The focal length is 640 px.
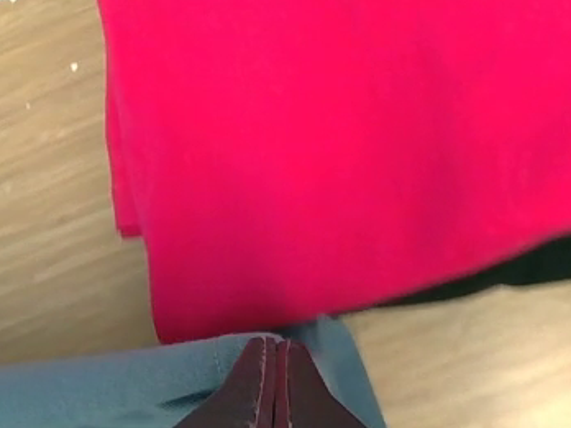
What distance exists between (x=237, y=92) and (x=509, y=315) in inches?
6.14

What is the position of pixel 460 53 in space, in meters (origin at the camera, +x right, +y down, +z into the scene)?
(0.061, -0.056, 0.232)

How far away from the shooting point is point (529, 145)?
0.214 meters

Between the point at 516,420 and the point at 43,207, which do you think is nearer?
the point at 516,420

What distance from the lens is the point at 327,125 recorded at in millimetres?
245

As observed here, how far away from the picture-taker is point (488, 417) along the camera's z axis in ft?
0.921

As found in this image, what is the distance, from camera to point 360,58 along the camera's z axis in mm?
246

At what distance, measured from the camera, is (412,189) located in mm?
227

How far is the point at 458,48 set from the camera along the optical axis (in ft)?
0.763

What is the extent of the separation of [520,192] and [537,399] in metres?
0.118

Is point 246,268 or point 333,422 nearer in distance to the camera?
point 333,422

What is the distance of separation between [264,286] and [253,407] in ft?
0.465

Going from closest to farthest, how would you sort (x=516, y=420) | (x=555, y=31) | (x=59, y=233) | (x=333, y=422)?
(x=333, y=422)
(x=555, y=31)
(x=516, y=420)
(x=59, y=233)

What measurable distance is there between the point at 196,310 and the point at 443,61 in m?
0.129

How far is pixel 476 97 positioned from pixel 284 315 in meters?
0.103

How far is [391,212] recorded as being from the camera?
0.229m

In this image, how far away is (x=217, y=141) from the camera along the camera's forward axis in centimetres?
25.6

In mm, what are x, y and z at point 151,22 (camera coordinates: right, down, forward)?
(-56, -79, 277)

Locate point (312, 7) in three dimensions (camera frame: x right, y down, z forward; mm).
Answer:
(10, -79, 257)

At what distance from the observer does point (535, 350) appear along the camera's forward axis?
0.932ft

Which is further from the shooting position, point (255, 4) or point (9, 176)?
point (9, 176)

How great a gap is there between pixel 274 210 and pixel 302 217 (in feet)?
0.037

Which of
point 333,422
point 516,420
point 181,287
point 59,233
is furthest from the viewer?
point 59,233
